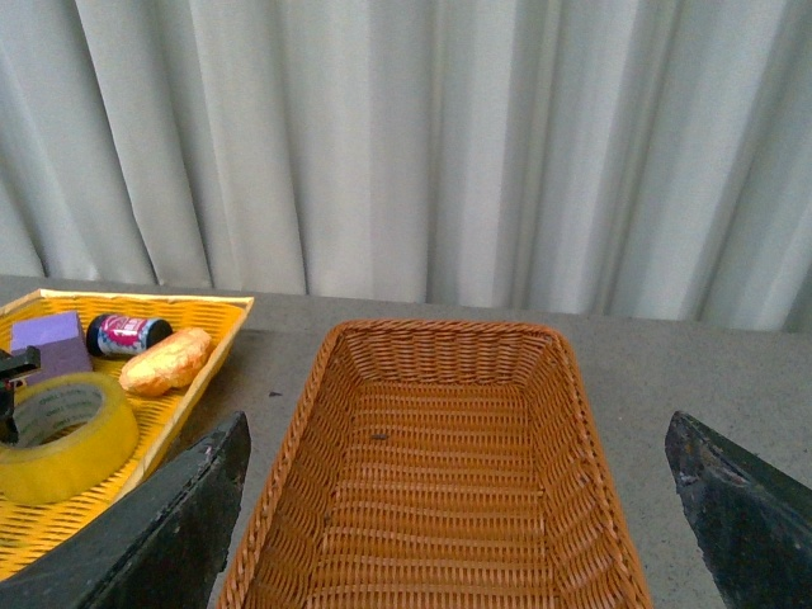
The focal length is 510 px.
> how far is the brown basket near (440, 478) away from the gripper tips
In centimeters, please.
34.7 centimeters.
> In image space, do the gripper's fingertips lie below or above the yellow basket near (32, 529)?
Above.
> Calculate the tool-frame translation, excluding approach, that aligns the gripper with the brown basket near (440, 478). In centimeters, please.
2.0 centimeters to the right, then 26.6 centimeters down.
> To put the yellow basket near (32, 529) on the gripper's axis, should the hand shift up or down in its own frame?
Down.
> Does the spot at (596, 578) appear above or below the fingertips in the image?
Below.
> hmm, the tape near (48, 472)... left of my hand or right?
Left.
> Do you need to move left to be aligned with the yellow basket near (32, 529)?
Yes.
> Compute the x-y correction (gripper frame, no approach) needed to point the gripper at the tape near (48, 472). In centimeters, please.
29.6 centimeters to the left, then 24.4 centimeters down.
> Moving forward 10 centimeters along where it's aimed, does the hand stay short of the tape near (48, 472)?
Yes.
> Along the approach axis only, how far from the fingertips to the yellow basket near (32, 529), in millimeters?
178 millimeters.
